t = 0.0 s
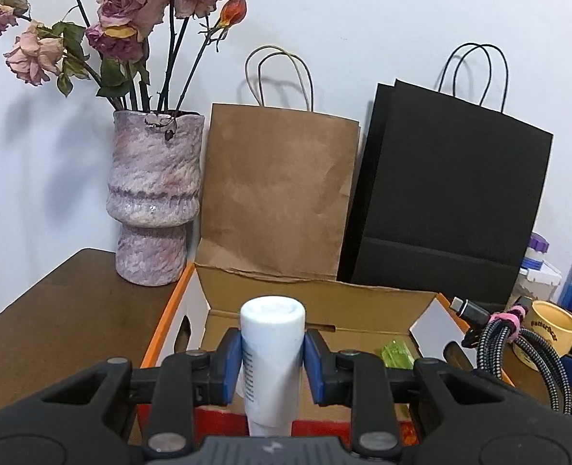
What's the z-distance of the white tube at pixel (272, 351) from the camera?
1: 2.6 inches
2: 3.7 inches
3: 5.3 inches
3
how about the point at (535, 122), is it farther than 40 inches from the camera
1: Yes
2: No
2
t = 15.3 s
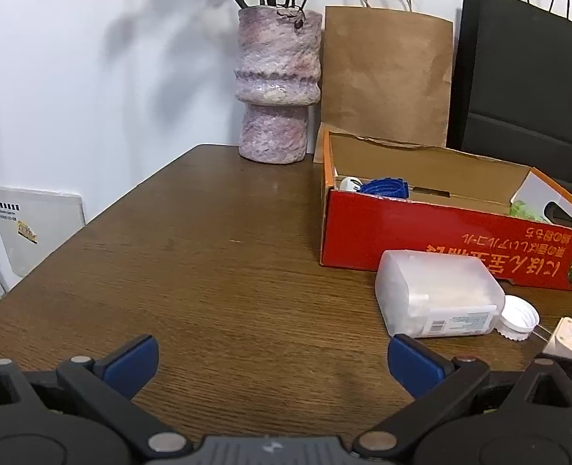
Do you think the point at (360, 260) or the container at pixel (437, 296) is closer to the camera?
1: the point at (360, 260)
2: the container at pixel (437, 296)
2
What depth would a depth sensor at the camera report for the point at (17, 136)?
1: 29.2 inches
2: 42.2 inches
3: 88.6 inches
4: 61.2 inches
1
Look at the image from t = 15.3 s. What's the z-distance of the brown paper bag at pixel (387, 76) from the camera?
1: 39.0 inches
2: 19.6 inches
2
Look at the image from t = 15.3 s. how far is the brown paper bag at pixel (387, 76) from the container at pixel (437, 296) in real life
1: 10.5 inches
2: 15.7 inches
2
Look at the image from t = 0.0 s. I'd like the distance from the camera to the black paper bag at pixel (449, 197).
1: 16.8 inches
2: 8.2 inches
1
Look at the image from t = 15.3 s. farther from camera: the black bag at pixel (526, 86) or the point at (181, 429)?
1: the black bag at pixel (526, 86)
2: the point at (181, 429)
1
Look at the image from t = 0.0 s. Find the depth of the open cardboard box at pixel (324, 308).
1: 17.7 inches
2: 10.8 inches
1
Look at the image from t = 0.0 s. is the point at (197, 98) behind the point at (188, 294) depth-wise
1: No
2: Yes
2
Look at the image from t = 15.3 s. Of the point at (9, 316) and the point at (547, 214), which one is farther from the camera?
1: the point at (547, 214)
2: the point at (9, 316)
1
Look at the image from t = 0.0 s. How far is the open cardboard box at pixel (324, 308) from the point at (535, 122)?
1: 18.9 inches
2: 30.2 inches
1
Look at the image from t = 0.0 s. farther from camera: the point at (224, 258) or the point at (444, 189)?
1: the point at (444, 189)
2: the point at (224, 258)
2
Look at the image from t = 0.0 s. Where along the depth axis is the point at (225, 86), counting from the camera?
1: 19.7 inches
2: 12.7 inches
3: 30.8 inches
1
